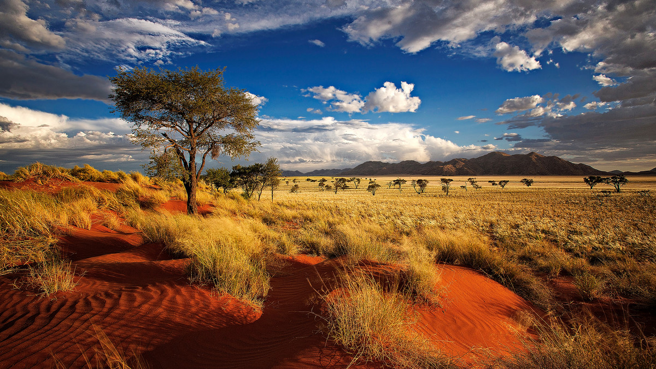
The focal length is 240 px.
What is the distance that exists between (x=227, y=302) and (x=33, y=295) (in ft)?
10.1

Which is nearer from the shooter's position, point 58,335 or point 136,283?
point 58,335

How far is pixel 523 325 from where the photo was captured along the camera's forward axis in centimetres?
489

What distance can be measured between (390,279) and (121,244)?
29.9ft

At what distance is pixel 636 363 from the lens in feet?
8.09

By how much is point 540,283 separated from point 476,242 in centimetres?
234

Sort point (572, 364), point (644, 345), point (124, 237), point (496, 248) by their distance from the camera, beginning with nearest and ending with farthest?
point (572, 364) → point (644, 345) → point (124, 237) → point (496, 248)

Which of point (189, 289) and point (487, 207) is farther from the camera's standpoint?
point (487, 207)

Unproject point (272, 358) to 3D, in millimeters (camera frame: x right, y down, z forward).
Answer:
(-722, 2264, 3064)

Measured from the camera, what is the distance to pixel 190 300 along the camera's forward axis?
4.27 m

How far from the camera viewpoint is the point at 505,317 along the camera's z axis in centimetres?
513

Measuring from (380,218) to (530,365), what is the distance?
17348 mm

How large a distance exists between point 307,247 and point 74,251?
7216 mm

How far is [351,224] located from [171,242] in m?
8.82

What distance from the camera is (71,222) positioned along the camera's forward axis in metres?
8.53

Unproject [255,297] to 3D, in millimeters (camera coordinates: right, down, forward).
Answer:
(-1453, 2264, 4727)

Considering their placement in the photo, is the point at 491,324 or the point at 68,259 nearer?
the point at 491,324

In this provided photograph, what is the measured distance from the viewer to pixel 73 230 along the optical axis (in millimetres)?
7801

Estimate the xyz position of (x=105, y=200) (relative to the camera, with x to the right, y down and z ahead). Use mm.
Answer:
(-12503, 877, 13258)

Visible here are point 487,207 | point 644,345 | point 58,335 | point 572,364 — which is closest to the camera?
point 572,364

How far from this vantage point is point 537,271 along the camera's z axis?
862cm

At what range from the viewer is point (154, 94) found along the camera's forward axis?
11.9m

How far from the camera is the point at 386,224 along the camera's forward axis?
16.8 metres
